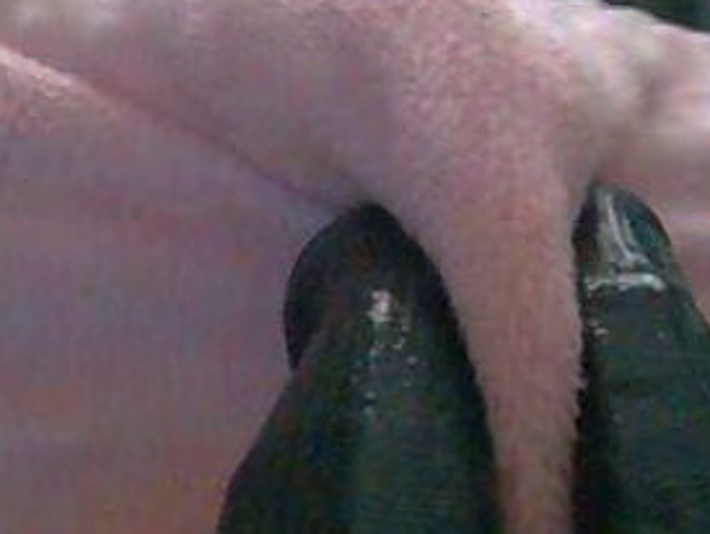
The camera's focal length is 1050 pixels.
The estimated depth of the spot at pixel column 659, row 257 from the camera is 0.074m.
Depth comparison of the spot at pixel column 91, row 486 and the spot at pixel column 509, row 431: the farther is the spot at pixel column 91, row 486.
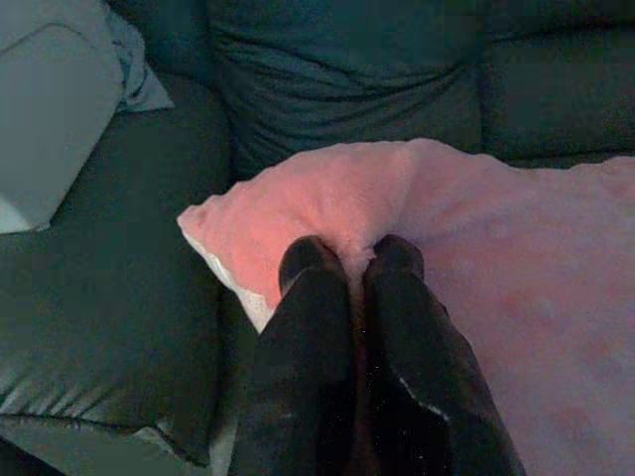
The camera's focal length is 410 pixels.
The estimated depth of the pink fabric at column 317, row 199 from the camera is 0.108m.
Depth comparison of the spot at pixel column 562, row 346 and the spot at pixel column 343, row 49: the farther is the spot at pixel column 343, row 49.
